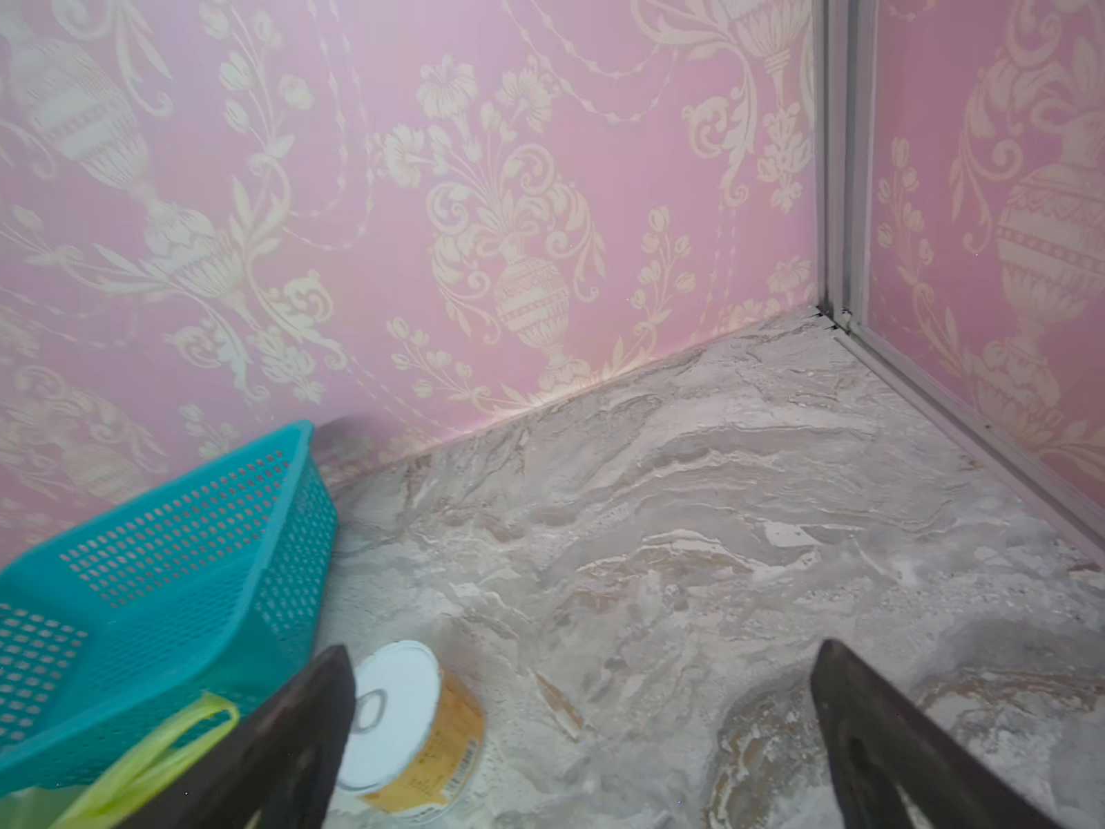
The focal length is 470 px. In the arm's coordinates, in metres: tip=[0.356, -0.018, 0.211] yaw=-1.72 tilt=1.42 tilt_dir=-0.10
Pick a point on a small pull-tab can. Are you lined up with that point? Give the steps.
Small pull-tab can: pixel (406, 717)
Where the gripper would land if it went straight down: below the picture
Offset right in the picture ~ -0.147 m
Offset up in the picture ~ 0.070 m
Picture right, in the arm's axes = (cos(yaw), sin(yaw)) = (cos(-1.72), sin(-1.72)) = (-0.149, -0.989)
Picture up, in the arm's axes = (-sin(yaw), cos(yaw)) = (0.989, -0.149)
Move = offset right * picture right + offset up * picture up = -0.147 * (-0.149, -0.989) + 0.070 * (0.989, -0.149) = (0.091, 0.135) m
New position = tip + move = (0.356, -0.018) + (0.091, 0.135) = (0.447, 0.117) m
Length of the move = sqrt(0.091**2 + 0.135**2) = 0.163 m
Lined up (within 0.02 m)? 0.163 >= 0.02, so no
